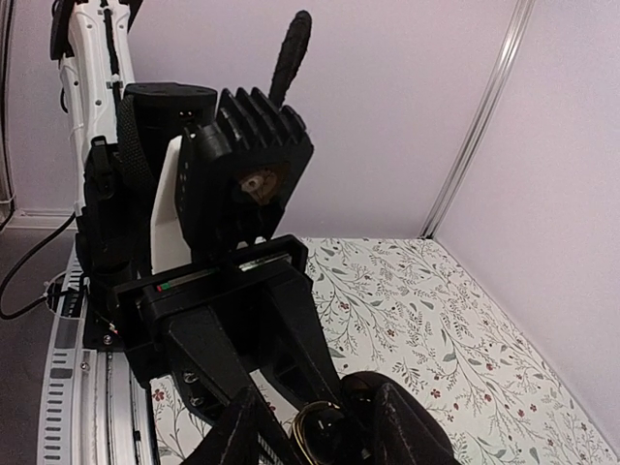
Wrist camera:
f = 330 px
Input: If I'm looking through this camera, how far away is the spot at pixel 574,352?
Output: 501 mm
Input: Which is farther away in this picture, the spot at pixel 79,244 or the spot at pixel 233,161?
Output: the spot at pixel 79,244
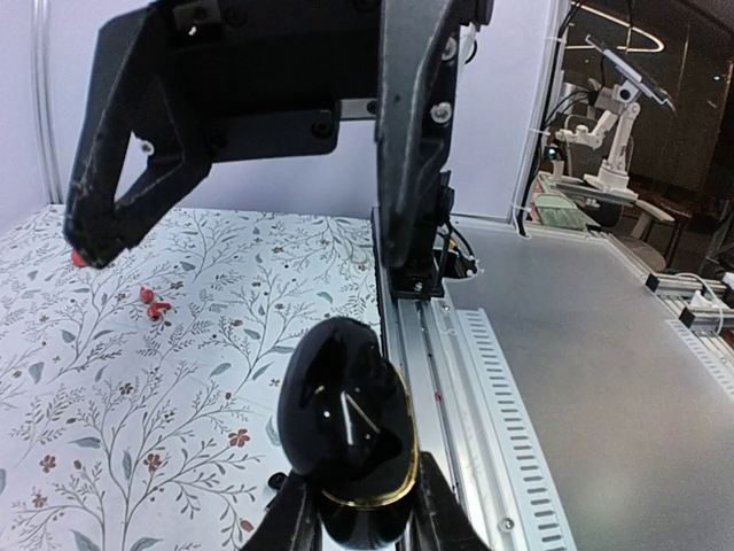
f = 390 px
Input: If I'm looking through this camera, how far away is the spot at pixel 129,110?
Output: 82 mm
Input: Which is farther away in this picture, the spot at pixel 692,144 or the spot at pixel 210,235?
Output: the spot at pixel 692,144
